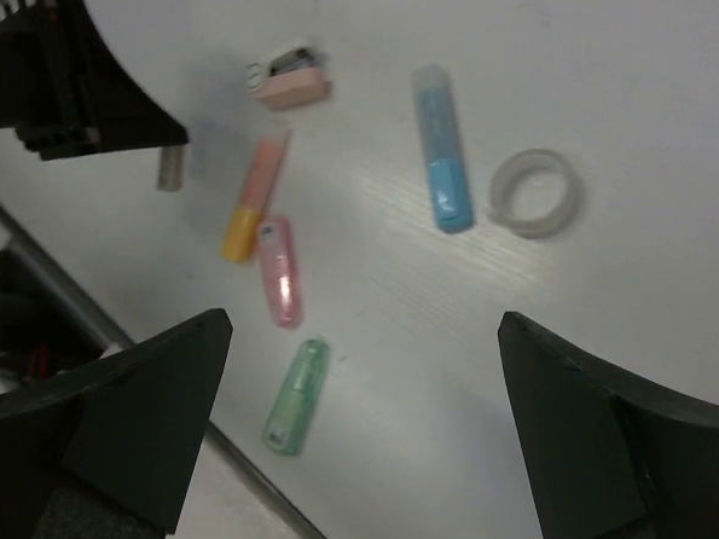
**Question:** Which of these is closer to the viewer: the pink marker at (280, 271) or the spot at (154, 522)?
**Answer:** spot at (154, 522)

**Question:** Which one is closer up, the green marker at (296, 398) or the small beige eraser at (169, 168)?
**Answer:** green marker

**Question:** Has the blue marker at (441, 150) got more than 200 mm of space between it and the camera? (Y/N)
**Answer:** Y

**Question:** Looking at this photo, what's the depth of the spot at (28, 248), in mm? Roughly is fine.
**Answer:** 513

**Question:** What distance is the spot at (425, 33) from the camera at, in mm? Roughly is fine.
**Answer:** 344

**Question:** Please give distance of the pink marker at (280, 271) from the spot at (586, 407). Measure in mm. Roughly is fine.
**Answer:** 294

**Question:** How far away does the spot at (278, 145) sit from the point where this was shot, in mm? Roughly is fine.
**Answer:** 381

